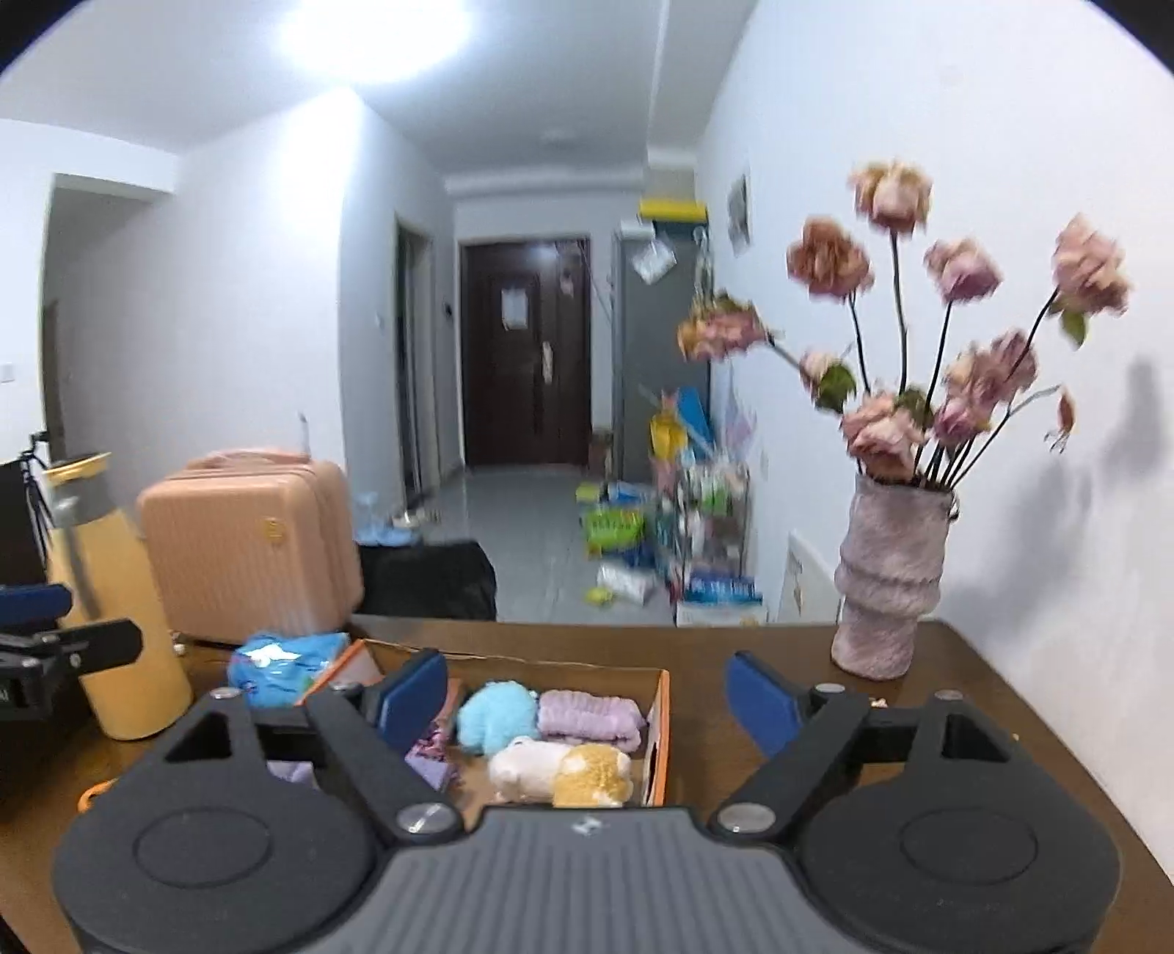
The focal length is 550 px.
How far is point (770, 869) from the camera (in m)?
0.047
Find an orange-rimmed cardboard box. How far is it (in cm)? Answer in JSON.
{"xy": [368, 660], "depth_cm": 55.2}
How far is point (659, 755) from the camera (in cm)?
40.8
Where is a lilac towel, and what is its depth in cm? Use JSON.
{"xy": [569, 713], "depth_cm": 49.6}
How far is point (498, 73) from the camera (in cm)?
216.4
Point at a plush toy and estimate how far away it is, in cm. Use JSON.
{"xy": [499, 713], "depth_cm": 49.1}
